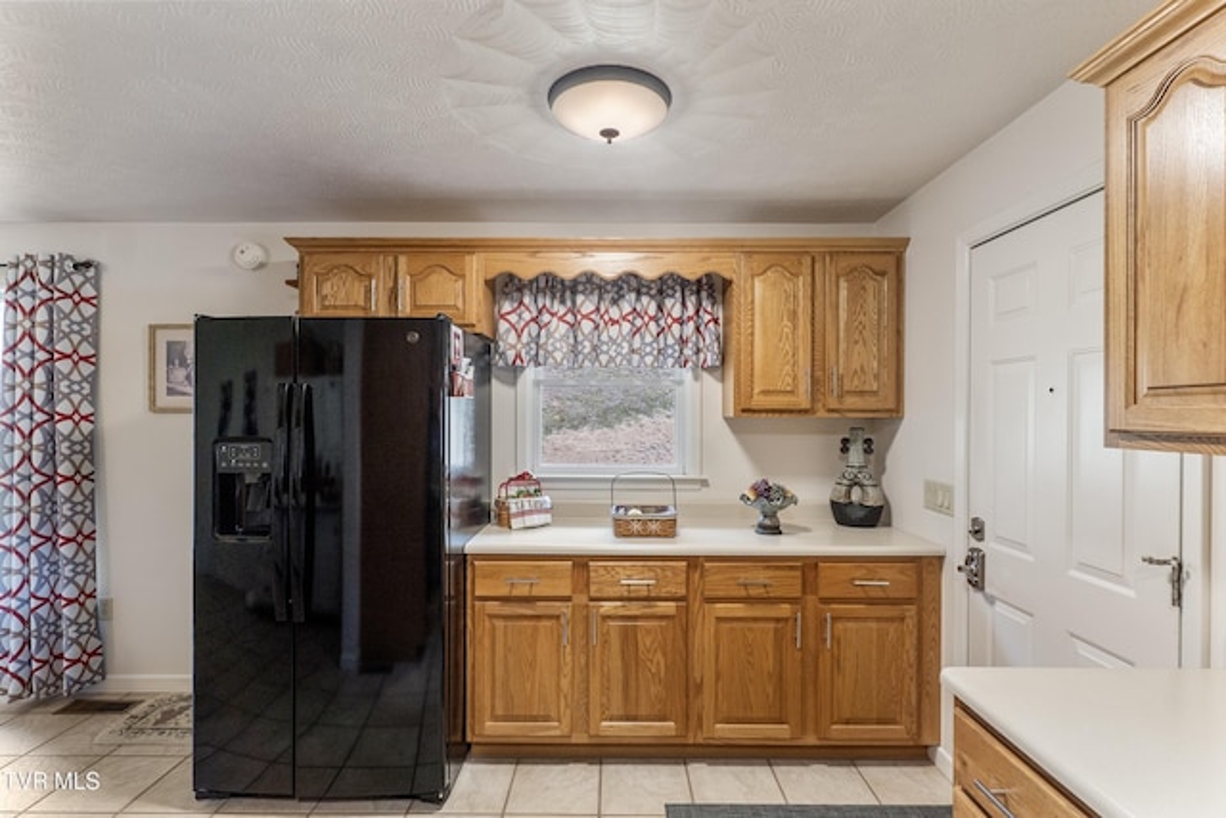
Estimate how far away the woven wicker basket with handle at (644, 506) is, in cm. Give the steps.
Edge pixels: (610, 506), (677, 506)
True size ≈ 28.8 cm
Size in the image = 677 - 610 = 67 px
Focal length ≈ 640 px
Depth = focal length * true size / size in the image = 640 * 28.8 / 67 = 275.1 cm
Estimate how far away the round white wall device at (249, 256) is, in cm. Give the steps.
Edge pixels: (231, 256), (269, 256)
True size ≈ 18.7 cm
Size in the image = 269 - 231 = 38 px
Depth = focal length * true size / size in the image = 640 * 18.7 / 38 = 314.9 cm
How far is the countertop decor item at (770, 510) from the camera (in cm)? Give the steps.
Edge pixels: (758, 479), (779, 534)
True size ≈ 26.1 cm
Size in the image = sqrt((779 - 758)^2 + (534 - 479)^2) = 59 px
Depth = focal length * true size / size in the image = 640 * 26.1 / 59 = 283.1 cm
